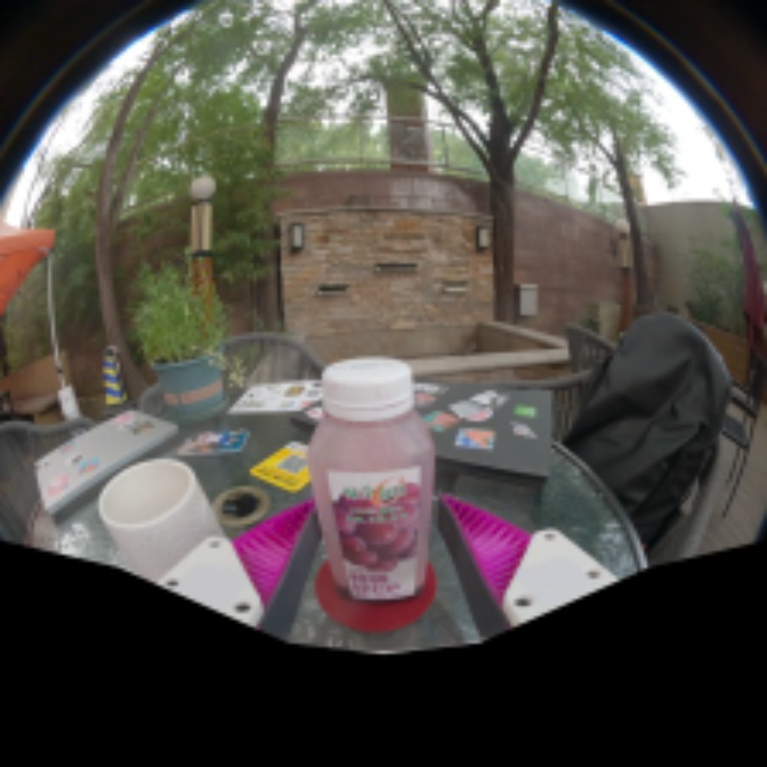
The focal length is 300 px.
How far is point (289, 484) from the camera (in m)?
0.300
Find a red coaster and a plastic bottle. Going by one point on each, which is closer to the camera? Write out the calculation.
Red coaster: at (361, 618), depth ~ 14.7 cm
Plastic bottle: at (371, 457), depth ~ 11.9 cm
Compare the depths: 11.9 < 14.7
Closer: plastic bottle
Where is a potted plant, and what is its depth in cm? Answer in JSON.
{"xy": [196, 368], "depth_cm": 43.3}
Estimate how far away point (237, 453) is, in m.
0.359
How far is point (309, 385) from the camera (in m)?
0.632
